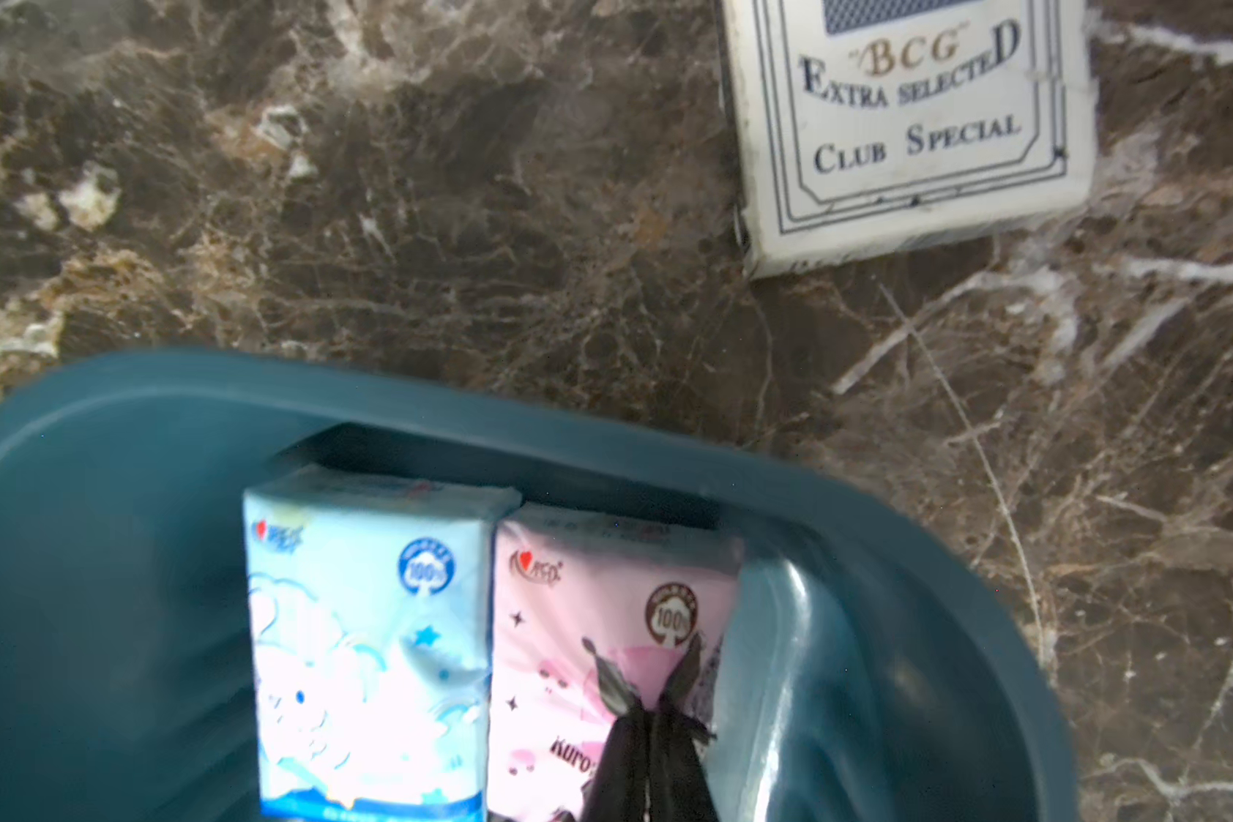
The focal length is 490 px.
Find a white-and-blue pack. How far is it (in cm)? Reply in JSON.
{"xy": [367, 550], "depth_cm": 9.7}
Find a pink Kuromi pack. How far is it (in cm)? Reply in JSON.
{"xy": [607, 587], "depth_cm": 9.7}
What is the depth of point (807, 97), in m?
0.095
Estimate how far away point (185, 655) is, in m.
0.108
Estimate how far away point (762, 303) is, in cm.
12.0
